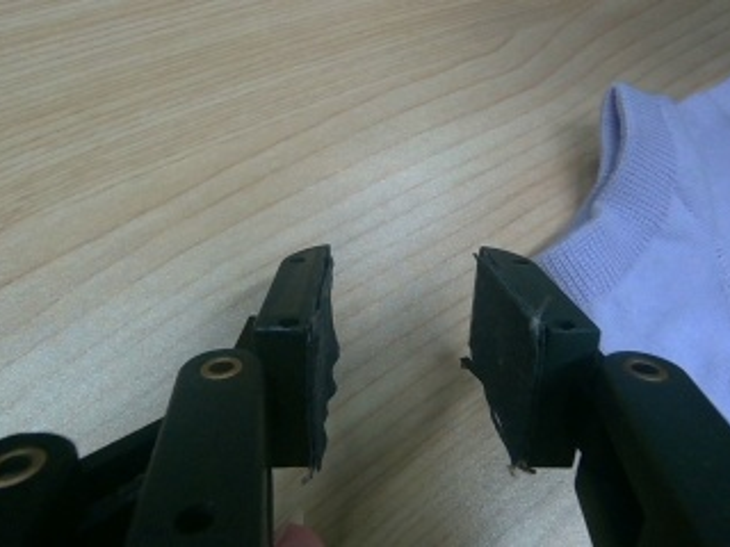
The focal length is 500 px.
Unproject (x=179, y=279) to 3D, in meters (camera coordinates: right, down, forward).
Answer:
(-0.043, 0.001, 0.112)

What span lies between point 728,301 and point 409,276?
0.266 ft

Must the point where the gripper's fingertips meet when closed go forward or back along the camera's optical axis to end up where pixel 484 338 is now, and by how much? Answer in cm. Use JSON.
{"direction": "back", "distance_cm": 2.2}

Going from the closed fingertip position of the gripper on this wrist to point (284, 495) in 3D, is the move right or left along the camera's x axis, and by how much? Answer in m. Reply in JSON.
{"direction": "left", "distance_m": 0.024}

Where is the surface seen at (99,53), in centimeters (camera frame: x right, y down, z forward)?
(-7.7, -6.4, 14.0)

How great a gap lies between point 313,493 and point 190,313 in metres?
0.046

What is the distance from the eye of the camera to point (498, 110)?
0.151 metres

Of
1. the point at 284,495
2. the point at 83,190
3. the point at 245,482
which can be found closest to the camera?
the point at 245,482

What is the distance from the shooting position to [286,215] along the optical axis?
124mm

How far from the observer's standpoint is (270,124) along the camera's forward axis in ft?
0.448

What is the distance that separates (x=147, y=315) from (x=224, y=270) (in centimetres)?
2.0

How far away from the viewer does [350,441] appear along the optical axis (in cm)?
10.1

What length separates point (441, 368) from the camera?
0.111m

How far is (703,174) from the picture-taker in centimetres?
13.6

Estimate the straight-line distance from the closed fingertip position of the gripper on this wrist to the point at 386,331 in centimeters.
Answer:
0.8

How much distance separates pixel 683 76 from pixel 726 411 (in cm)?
11.8

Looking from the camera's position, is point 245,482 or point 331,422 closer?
point 245,482

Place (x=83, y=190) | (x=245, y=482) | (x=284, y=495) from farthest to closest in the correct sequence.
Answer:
1. (x=83, y=190)
2. (x=284, y=495)
3. (x=245, y=482)

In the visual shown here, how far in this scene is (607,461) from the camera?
0.204 ft

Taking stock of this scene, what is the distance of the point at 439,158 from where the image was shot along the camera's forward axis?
13.9 cm

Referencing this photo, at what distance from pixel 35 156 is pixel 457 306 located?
11.2 cm

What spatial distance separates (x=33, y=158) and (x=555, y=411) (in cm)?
13.1

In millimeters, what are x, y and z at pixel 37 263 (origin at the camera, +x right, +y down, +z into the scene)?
(-74, -2, 109)

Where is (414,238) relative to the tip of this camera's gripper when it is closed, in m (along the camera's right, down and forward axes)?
(0.004, -0.015, 0.013)

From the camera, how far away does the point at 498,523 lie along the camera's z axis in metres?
0.098

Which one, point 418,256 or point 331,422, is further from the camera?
point 418,256

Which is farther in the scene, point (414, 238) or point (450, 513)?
point (414, 238)
